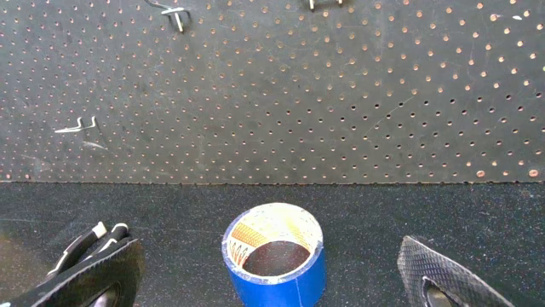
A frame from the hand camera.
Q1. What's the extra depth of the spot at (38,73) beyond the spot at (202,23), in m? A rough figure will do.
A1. It's 0.09 meters deeper.

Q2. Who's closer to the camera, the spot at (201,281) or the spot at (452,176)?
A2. It looks like the spot at (201,281) is nearer.

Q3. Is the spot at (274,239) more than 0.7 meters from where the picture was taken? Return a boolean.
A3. false

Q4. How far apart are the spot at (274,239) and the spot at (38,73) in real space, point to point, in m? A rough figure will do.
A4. Approximately 0.42 meters.

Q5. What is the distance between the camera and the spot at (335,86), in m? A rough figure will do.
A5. It's about 0.31 meters away.

